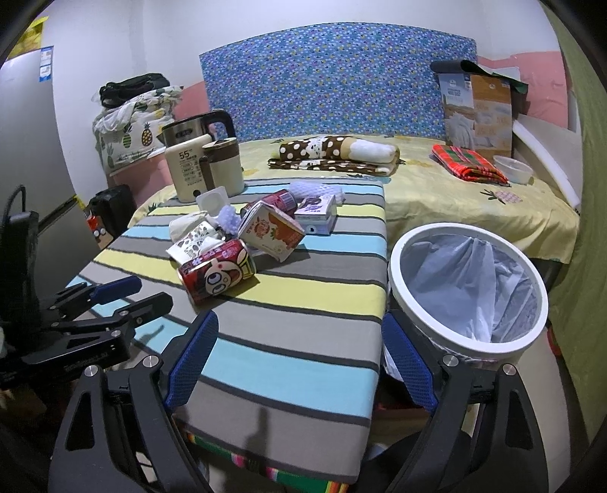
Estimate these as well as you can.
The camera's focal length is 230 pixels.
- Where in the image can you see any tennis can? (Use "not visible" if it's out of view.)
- not visible
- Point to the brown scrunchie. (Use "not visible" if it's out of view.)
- not visible
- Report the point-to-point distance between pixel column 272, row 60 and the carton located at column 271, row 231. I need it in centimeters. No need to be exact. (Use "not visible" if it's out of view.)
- 154 cm
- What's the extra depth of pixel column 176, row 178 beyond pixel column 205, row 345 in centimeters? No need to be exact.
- 44 cm
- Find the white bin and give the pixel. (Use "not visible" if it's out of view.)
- column 468, row 288
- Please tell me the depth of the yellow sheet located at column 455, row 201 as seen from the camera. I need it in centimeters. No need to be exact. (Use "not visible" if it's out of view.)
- 56 cm
